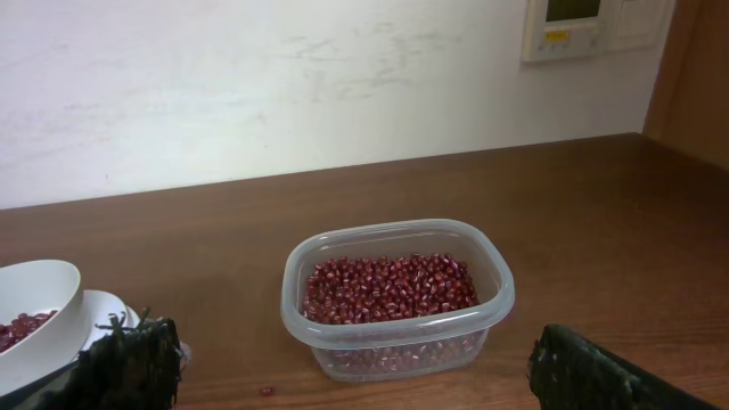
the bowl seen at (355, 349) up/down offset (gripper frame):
102 millimetres down
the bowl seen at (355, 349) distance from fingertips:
140 millimetres
